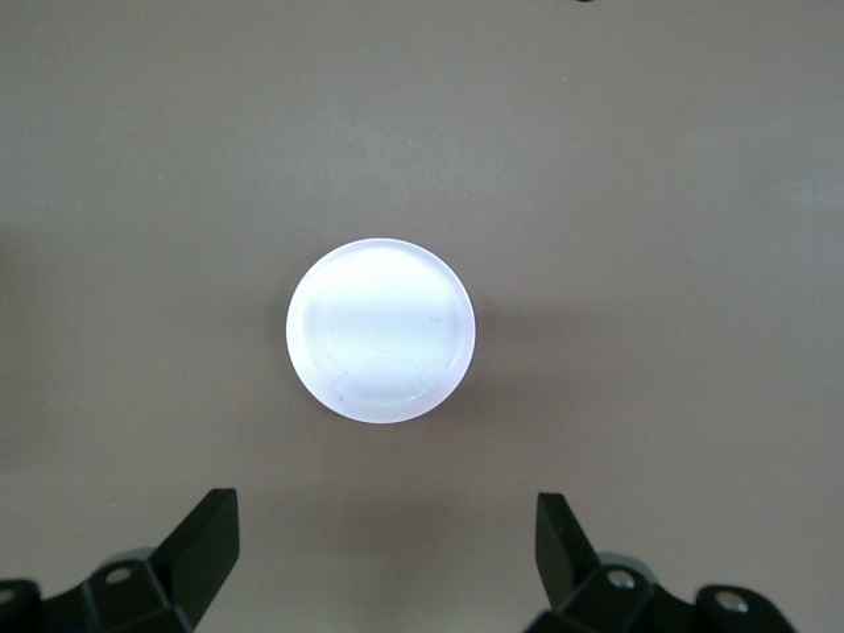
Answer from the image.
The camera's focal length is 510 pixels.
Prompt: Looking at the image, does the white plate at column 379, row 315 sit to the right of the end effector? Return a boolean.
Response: False

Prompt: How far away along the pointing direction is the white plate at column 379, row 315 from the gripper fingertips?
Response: Around 351 millimeters

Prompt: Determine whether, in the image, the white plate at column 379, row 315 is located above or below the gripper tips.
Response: Above

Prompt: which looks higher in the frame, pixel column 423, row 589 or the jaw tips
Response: The jaw tips

